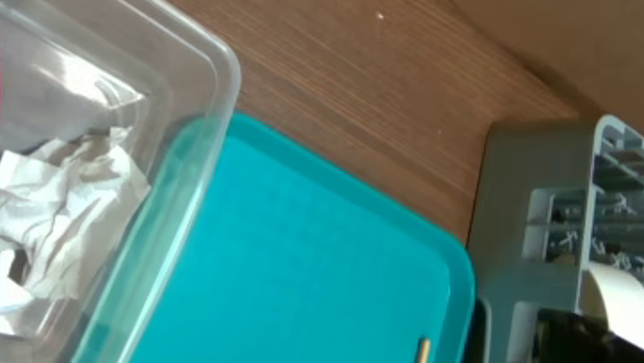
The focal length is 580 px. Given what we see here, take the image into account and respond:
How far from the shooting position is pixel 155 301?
0.254m

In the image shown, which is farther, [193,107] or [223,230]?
[223,230]

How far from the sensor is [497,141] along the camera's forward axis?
562 millimetres

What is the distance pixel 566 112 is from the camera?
65.3 cm

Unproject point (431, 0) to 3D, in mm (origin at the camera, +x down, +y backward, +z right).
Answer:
(-168, -535, 100)

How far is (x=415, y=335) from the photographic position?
19.43 inches

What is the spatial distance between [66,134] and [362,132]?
0.233 m

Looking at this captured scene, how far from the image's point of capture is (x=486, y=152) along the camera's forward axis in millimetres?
565

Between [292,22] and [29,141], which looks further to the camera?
[292,22]

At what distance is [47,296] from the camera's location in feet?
0.965

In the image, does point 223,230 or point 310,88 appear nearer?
point 223,230

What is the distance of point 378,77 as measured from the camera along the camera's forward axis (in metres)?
0.489

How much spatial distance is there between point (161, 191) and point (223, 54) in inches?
4.05

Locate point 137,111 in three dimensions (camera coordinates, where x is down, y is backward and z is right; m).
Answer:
(-0.045, -0.363, -0.120)

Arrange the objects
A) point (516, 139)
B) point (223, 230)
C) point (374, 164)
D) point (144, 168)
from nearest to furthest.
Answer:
1. point (144, 168)
2. point (223, 230)
3. point (374, 164)
4. point (516, 139)

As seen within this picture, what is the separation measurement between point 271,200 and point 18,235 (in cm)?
17.8

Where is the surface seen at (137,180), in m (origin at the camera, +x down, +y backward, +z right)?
(0.000, -0.300, -0.098)

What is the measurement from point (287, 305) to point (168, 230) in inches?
6.87

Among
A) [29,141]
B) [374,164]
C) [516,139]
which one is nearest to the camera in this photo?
[29,141]

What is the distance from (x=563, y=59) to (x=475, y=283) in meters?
0.239

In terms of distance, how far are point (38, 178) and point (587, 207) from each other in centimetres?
40.1

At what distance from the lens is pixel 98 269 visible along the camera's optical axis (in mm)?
320

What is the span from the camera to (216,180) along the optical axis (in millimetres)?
392
